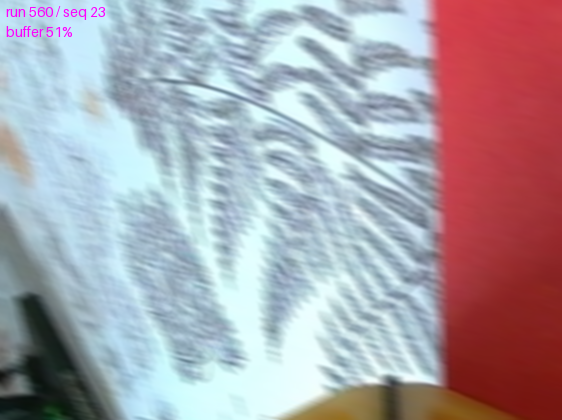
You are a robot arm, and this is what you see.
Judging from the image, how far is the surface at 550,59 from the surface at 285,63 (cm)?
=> approximately 5.0 cm
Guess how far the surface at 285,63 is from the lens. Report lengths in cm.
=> approximately 10.9 cm
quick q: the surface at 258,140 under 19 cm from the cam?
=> yes
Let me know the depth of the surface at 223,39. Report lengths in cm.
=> approximately 12.6 cm
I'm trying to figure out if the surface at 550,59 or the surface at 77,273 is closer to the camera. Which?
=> the surface at 550,59
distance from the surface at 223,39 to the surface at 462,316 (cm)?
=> approximately 6.2 cm
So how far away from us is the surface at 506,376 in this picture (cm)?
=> approximately 8.3 cm
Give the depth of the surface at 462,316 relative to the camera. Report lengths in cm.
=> approximately 8.7 cm
